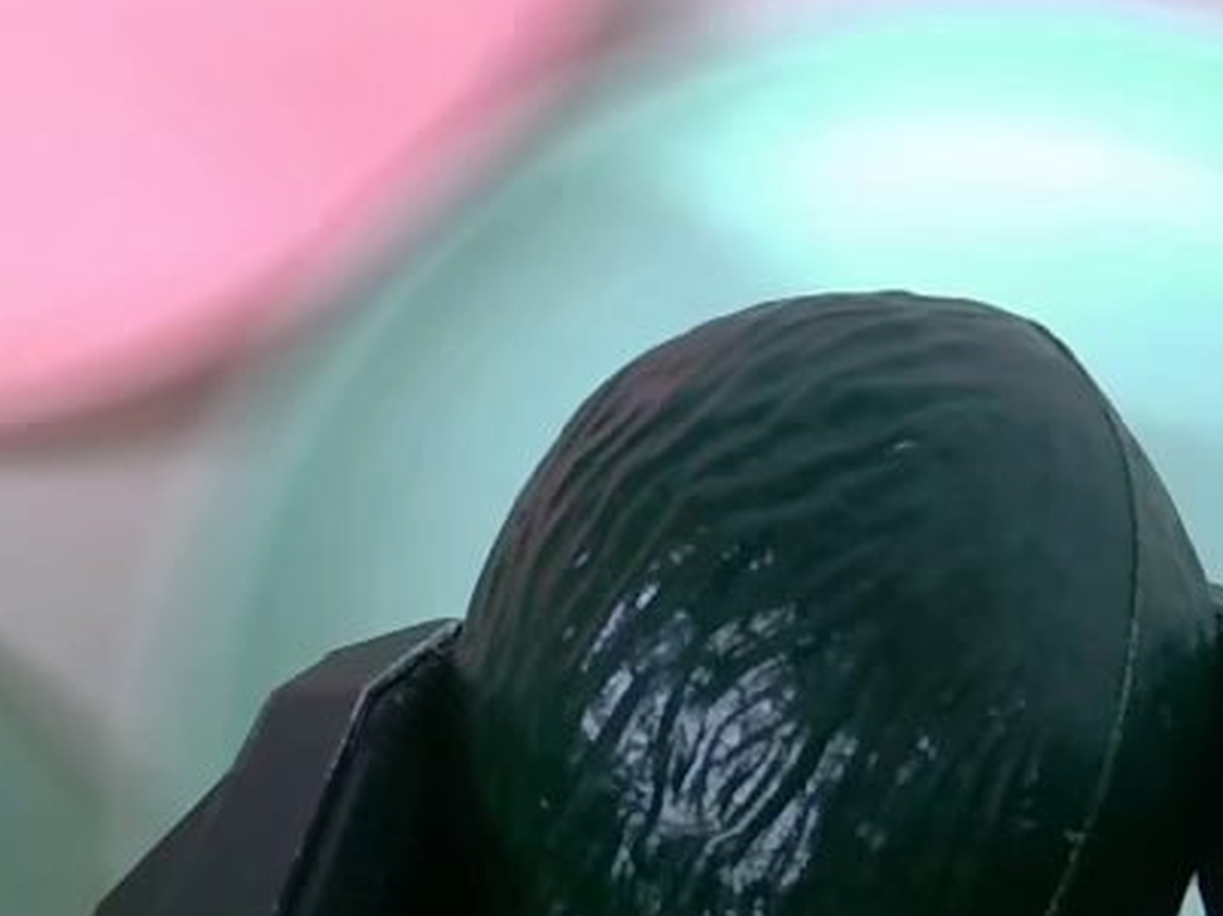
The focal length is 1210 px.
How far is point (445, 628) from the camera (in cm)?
9.2
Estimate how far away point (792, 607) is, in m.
0.070
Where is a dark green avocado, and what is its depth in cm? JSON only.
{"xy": [841, 658], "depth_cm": 6.8}
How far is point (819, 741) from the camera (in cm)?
6.6
